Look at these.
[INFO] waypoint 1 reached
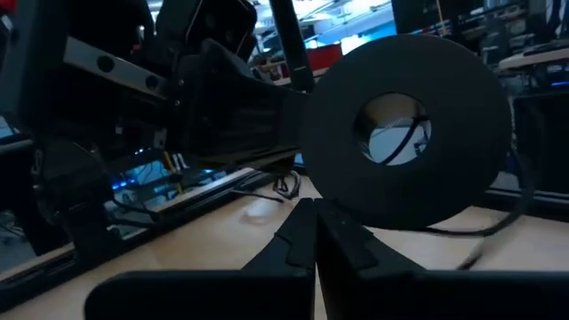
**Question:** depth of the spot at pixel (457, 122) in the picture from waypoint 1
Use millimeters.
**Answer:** 92 millimeters

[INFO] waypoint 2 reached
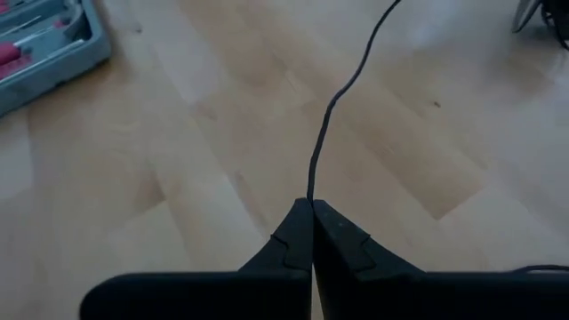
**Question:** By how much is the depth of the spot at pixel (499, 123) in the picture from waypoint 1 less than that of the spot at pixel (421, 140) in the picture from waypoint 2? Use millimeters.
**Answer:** 95 millimeters

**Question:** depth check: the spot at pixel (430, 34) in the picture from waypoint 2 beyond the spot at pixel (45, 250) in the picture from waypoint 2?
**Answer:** yes

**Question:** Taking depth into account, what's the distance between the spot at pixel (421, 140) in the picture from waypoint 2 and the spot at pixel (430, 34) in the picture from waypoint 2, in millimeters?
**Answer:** 103 millimeters

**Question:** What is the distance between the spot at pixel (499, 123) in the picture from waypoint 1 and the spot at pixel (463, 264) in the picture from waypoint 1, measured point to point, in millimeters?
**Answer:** 208 millimeters

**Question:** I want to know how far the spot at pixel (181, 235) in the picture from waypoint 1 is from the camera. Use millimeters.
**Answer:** 462 millimeters

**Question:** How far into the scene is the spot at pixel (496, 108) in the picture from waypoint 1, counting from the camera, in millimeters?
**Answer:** 88 millimeters

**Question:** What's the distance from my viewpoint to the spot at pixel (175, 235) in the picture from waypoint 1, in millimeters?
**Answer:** 469 millimeters

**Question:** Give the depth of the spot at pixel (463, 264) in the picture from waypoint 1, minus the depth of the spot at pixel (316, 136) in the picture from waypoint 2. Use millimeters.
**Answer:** 50 millimeters

